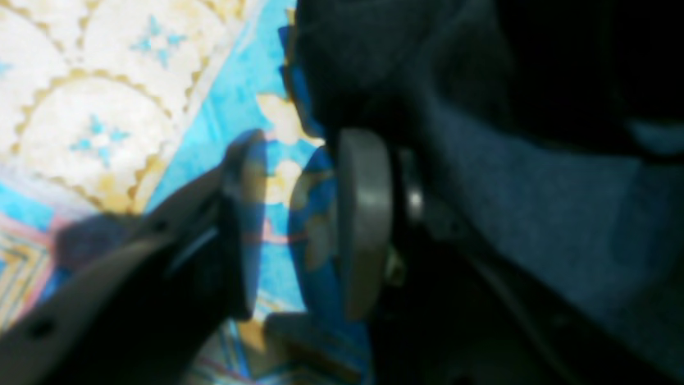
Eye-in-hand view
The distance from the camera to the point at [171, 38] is 10.6 centimeters.
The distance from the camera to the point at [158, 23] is 10.5 centimeters.
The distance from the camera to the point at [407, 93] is 10.4 centimeters.
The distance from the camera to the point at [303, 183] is 11.8 centimeters.
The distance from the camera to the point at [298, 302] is 12.1 centimeters.
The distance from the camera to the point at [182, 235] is 7.9 centimeters.
